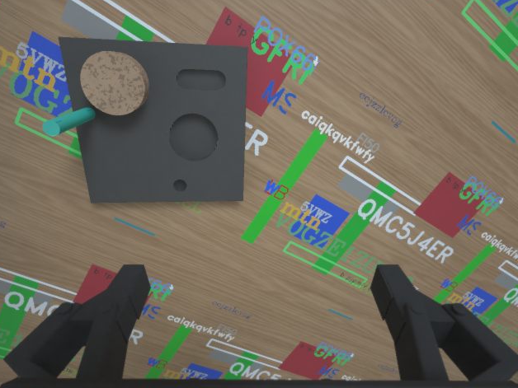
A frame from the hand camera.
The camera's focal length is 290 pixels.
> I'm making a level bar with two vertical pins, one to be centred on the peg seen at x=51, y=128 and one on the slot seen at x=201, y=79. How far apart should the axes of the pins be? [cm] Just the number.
10.0
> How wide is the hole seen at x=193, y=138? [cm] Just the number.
4.4
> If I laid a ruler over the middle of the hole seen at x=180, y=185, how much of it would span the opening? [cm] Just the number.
1.3
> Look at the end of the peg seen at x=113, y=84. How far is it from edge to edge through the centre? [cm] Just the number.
4.7
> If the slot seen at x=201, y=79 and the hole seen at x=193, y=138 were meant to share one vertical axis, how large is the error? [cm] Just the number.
5.1
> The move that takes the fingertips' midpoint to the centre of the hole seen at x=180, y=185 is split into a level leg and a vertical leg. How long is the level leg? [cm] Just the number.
5.8
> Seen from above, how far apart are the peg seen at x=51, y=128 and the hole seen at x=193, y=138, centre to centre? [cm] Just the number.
8.9
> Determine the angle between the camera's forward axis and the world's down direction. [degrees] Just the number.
25
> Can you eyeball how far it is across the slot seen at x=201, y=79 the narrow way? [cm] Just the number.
1.6
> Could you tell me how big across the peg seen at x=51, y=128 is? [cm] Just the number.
1.0
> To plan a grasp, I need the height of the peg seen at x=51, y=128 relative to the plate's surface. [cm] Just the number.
6.3
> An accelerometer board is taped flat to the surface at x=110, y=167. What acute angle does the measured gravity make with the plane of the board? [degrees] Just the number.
90
